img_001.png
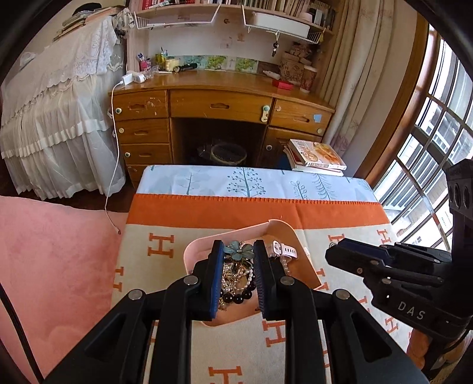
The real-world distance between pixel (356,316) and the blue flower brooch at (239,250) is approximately 236 millimeters.
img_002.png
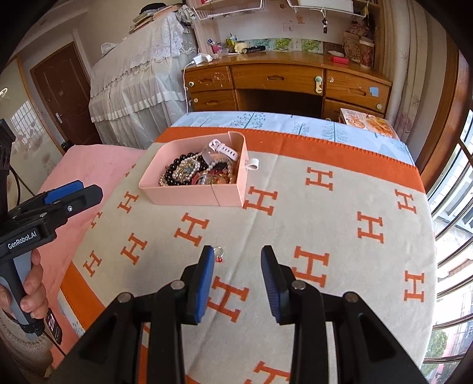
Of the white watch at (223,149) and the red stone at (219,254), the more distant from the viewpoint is the white watch.
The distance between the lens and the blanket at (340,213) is 231 millimeters.
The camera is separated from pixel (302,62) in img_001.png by 890 millimeters.
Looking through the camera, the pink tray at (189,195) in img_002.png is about 265 millimeters away.
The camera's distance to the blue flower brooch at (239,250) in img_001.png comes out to 279 millimeters.
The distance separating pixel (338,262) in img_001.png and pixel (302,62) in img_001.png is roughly 1284 millimeters.
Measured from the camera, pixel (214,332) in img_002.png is 170 millimeters away.
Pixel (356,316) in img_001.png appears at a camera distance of 49 millimeters.
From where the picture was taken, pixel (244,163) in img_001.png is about 1191 millimeters away.
